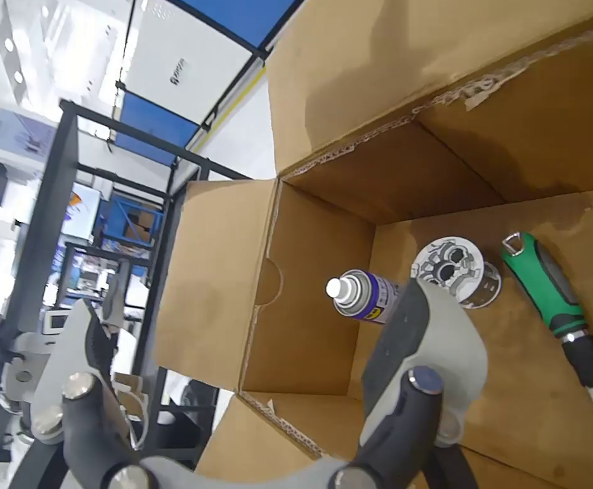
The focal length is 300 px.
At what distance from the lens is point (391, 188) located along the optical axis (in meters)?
0.31

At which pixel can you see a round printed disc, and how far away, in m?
(455,267), 0.255 m

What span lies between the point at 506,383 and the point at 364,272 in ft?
0.47

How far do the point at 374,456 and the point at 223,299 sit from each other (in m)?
0.27

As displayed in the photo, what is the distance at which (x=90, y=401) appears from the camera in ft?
0.22

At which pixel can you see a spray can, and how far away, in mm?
[361, 294], 263 mm

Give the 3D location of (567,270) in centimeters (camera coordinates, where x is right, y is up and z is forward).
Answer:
(20.7, -2.0, 24.7)

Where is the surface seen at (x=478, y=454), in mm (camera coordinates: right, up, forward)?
(150, -173, 249)

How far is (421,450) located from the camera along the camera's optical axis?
0.07 metres

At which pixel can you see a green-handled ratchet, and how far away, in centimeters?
(568,333), 21.9 centimeters

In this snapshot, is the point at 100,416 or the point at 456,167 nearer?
the point at 100,416

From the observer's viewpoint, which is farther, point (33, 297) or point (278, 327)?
point (33, 297)

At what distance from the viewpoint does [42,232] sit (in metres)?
0.59

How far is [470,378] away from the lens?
0.08 metres

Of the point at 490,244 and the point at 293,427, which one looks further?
the point at 490,244

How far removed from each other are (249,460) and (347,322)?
189mm

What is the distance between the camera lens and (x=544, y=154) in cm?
21.8

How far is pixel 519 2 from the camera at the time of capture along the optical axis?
0.15 meters

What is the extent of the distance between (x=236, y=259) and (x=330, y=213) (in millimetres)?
123

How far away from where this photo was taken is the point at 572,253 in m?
0.25
